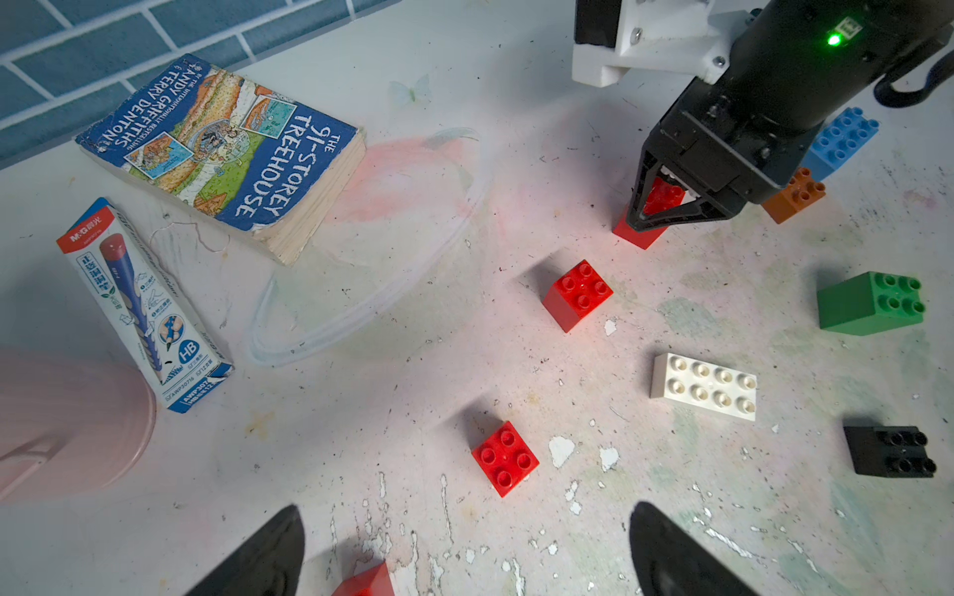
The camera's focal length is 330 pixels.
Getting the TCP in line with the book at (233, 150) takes 0.20 meters to the left and 0.08 meters up.
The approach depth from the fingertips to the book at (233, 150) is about 0.25 meters.
